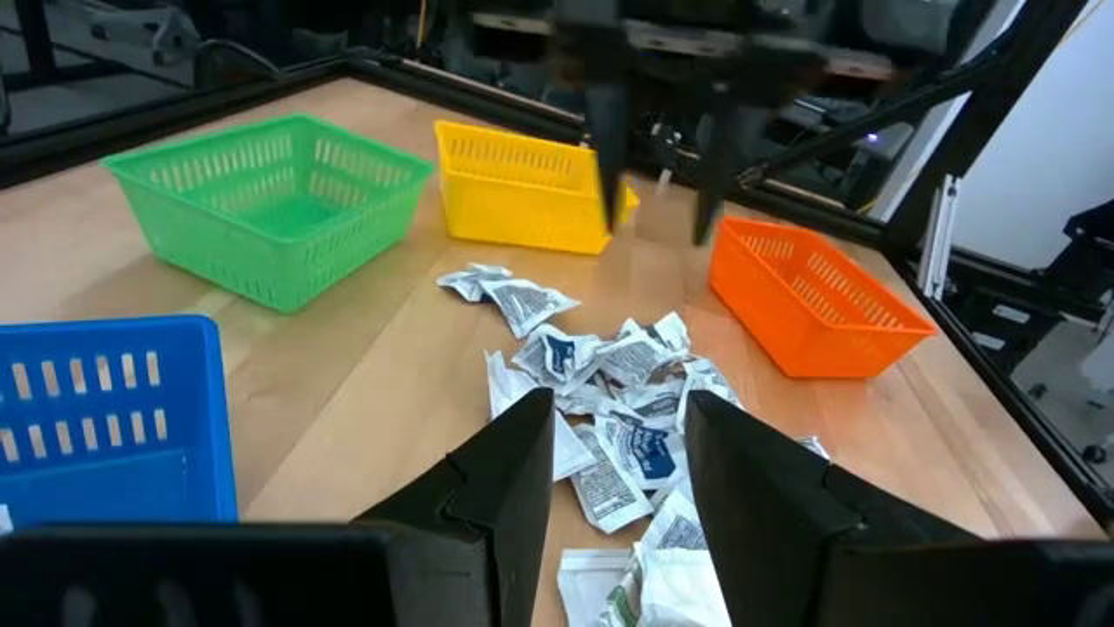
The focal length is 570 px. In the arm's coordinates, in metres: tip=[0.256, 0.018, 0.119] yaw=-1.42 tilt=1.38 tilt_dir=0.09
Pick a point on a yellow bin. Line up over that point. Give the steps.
Yellow bin: pixel (554, 218)
Spot straight below the gripper: below the image
Gap right in the image ≈ 0.008 m
Gap up in the image ≈ 0.323 m
Image right, in the arm's axes = (cos(yaw), sin(yaw)) = (cos(-1.42), sin(-1.42)) = (0.150, -0.989)
Image up, in the arm's axes = (-sin(yaw), cos(yaw)) = (0.989, 0.150)
Move = gap right × image right + gap up × image up = 0.008 × (0.150, -0.989) + 0.323 × (0.989, 0.150) = (0.321, 0.041) m
Target = tip + move = (0.256, 0.018) + (0.321, 0.041) = (0.577, 0.059) m
Length of the move = √(0.321² + 0.041²) = 0.324 m
Lined up before moving (within 0.02 m)? 0.324 ≥ 0.02, so no
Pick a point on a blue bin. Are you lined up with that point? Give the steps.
Blue bin: pixel (114, 408)
Spot straight below the gripper: below the image
Gap right in the image ≈ -0.148 m
Gap up in the image ≈ 0.071 m
Image right, in the arm's axes = (cos(yaw), sin(yaw)) = (cos(-1.42), sin(-1.42)) = (0.150, -0.989)
Image up, in the arm's axes = (-sin(yaw), cos(yaw)) = (0.989, 0.150)
Move = gap right × image right + gap up × image up = -0.148 × (0.150, -0.989) + 0.071 × (0.989, 0.150) = (0.048, 0.157) m
Target = tip + move = (0.256, 0.018) + (0.048, 0.157) = (0.304, 0.175) m
Length of the move = √(0.048² + 0.157²) = 0.164 m
Lined up (within 0.02 m)? 0.164 ≥ 0.02, so no
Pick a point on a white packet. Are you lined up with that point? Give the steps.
White packet: pixel (610, 495)
Spot straight below the gripper: below the image
Gap right in the image ≈ 0.046 m
Gap up in the image ≈ 0.090 m
Image right, in the arm's axes = (cos(yaw), sin(yaw)) = (cos(-1.42), sin(-1.42)) = (0.150, -0.989)
Image up, in the arm's axes = (-sin(yaw), cos(yaw)) = (0.989, 0.150)
Move = gap right × image right + gap up × image up = 0.046 × (0.150, -0.989) + 0.090 × (0.989, 0.150) = (0.096, -0.032) m
Target = tip + move = (0.256, 0.018) + (0.096, -0.032) = (0.352, -0.014) m
Length of the move = √(0.096² + (-0.032)²) = 0.101 m
Lined up (within 0.02 m)? 0.101 ≥ 0.02, so no
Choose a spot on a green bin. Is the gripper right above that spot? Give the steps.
Green bin: pixel (272, 201)
Spot straight below the gripper: below the image
Gap right in the image ≈ -0.189 m
Gap up in the image ≈ 0.299 m
Image right, in the arm's axes = (cos(yaw), sin(yaw)) = (cos(-1.42), sin(-1.42)) = (0.150, -0.989)
Image up, in the arm's axes = (-sin(yaw), cos(yaw)) = (0.989, 0.150)
Move = gap right × image right + gap up × image up = -0.189 × (0.150, -0.989) + 0.299 × (0.989, 0.150) = (0.267, 0.232) m
Target = tip + move = (0.256, 0.018) + (0.267, 0.232) = (0.523, 0.250) m
Length of the move = √(0.267² + 0.232²) = 0.354 m
Lined up (within 0.02 m)? 0.354 ≥ 0.02, so no
